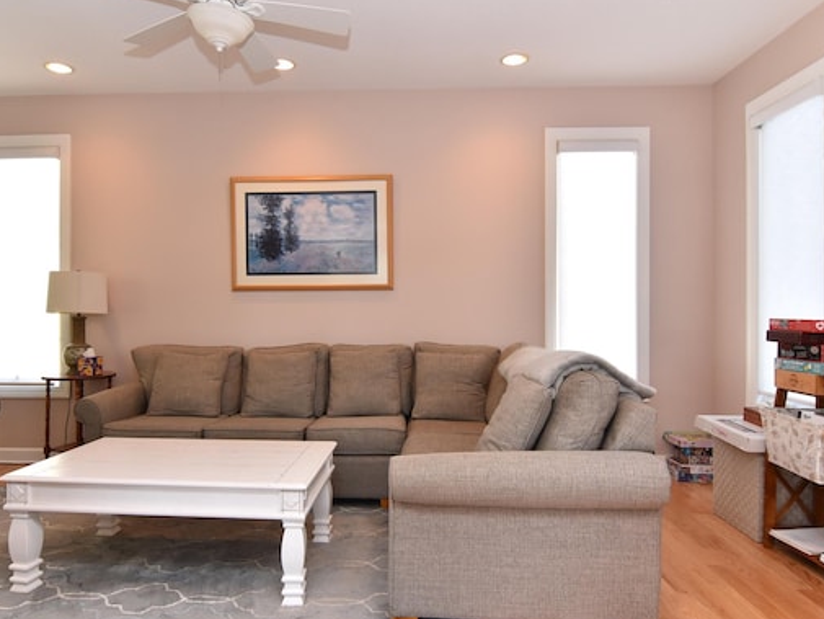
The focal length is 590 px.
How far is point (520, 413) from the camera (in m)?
2.227
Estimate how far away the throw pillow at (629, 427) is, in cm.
209.6
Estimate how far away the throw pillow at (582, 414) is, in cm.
214.6
